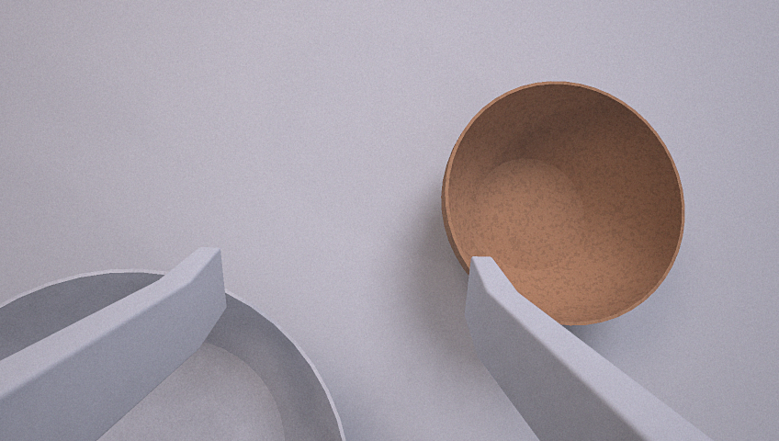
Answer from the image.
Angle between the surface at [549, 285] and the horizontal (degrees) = 41
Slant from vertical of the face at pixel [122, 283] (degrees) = 24
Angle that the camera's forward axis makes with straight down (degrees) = 10
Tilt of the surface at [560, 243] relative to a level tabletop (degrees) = 0
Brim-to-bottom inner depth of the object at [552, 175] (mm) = 38
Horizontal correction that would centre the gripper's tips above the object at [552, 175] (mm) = 95
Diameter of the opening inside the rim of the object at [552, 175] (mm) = 98
